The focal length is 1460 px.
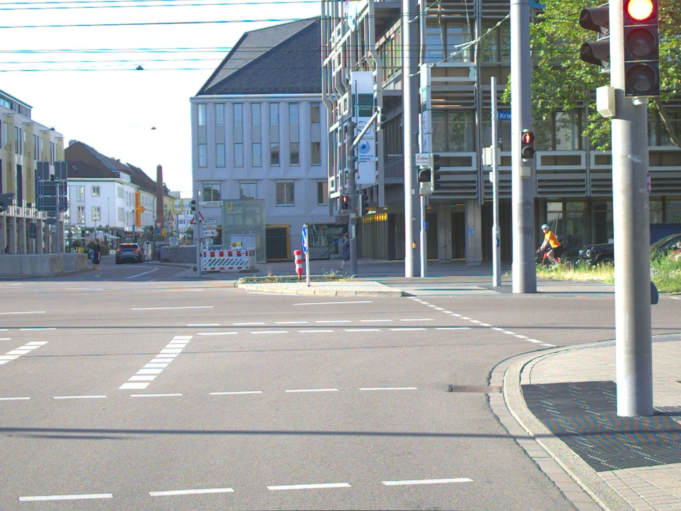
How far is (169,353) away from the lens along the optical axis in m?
17.7

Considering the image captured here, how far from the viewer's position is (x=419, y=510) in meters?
7.89

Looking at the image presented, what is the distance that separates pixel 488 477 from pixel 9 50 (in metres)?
26.9

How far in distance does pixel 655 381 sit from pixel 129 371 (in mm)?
5425

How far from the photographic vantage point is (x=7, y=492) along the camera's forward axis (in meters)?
8.42

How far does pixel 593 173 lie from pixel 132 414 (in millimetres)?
56144

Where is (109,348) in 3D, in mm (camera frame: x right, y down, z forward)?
(-2888, 1162, 18242)

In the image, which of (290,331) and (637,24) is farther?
(637,24)

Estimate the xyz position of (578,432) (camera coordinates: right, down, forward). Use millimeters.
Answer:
(1762, 1302, 10818)

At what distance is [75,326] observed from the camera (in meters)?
22.4

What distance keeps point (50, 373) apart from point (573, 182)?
53.7m

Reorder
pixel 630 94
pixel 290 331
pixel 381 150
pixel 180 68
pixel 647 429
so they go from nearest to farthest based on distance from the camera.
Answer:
1. pixel 647 429
2. pixel 290 331
3. pixel 180 68
4. pixel 630 94
5. pixel 381 150

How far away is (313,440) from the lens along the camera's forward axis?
1034 centimetres

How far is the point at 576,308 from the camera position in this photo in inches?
1000

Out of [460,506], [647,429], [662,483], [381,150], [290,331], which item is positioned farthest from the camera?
[381,150]

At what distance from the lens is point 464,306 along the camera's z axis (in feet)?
84.9

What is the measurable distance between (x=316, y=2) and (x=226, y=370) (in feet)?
66.3

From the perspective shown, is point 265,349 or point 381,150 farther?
point 381,150

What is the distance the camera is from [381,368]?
15449 millimetres

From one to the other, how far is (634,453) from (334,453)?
2.00 m

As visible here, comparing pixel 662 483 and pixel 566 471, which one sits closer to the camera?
pixel 662 483

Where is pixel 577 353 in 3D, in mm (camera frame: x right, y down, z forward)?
(2832, 1161, 17441)

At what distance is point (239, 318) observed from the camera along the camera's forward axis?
23.8 meters
